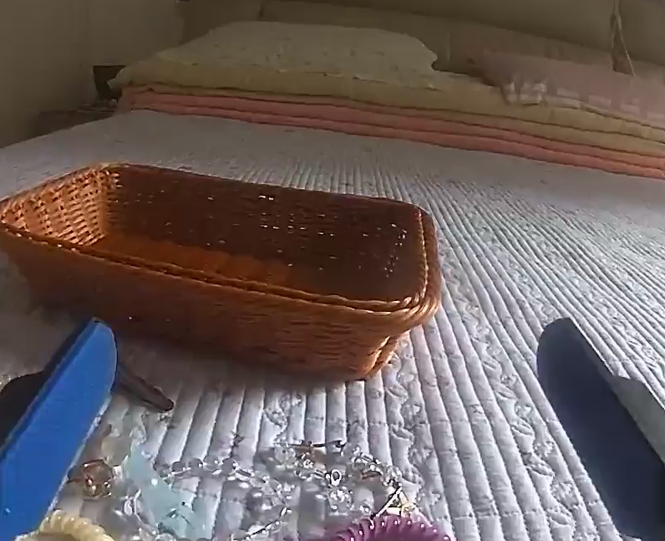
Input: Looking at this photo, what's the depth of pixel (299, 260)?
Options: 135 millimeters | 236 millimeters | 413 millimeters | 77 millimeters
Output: 413 millimeters
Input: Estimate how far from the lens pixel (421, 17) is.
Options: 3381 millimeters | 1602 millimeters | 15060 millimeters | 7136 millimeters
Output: 1602 millimeters
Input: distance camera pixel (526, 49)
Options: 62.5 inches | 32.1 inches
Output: 62.5 inches
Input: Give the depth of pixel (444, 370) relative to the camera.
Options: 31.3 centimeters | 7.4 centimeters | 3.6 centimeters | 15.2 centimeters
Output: 31.3 centimeters
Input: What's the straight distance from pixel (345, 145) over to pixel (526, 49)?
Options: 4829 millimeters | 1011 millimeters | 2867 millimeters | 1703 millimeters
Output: 1011 millimeters
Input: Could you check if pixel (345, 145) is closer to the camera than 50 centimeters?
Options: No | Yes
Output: No
